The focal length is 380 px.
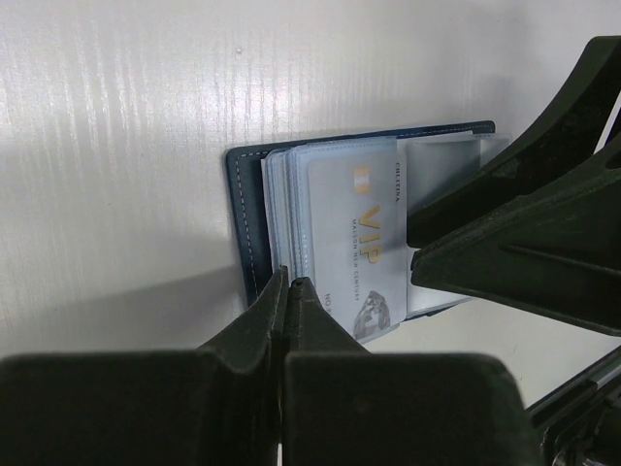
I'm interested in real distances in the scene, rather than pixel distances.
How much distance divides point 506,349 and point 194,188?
0.269m

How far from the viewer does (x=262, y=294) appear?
0.116m

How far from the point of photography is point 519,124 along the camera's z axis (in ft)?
0.804

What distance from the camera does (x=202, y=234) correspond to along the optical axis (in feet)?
0.475

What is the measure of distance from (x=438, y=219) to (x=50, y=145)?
0.517 ft

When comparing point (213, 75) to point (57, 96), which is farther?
point (213, 75)

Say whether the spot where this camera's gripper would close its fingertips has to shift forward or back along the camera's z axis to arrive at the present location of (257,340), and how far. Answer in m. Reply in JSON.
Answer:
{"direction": "back", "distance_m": 0.065}

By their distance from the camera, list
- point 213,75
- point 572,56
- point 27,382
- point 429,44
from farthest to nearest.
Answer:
point 572,56, point 429,44, point 213,75, point 27,382

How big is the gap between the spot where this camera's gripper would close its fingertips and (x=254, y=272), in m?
0.020

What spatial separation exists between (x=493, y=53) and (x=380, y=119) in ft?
0.312

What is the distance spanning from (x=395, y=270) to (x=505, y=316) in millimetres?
147

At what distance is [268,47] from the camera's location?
0.146m

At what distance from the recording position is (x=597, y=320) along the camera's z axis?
0.458 feet

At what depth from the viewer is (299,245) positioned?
0.507 feet

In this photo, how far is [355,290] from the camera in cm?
17.5

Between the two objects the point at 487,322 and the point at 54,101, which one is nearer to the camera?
the point at 54,101

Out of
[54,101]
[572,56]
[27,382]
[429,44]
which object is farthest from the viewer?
[572,56]

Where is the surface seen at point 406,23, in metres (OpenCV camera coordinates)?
(0.044, -0.102, 0.180)

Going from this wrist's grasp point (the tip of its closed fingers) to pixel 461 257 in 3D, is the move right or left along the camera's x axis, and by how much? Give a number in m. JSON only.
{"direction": "right", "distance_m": 0.065}

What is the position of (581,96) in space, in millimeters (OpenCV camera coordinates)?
(112, -59, 157)

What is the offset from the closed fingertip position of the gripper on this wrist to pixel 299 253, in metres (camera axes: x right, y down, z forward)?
(0.001, -0.012, 0.006)

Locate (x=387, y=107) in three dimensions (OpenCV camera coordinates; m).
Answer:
(0.036, -0.063, 0.183)

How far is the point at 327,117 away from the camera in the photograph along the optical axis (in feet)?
0.542

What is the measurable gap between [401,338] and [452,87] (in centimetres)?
14.3

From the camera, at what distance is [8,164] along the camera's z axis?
0.360 feet

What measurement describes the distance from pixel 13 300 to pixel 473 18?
244 millimetres

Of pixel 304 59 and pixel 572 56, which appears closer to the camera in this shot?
pixel 304 59
